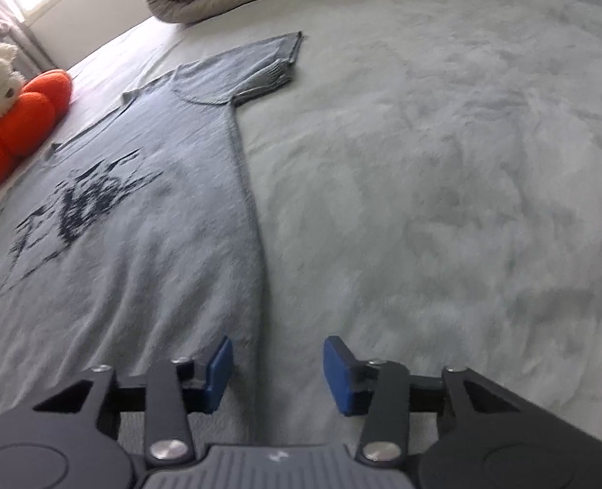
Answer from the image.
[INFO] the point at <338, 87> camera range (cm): 29.0
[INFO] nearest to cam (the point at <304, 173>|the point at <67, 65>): point at <304, 173>
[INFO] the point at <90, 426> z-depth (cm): 5.5
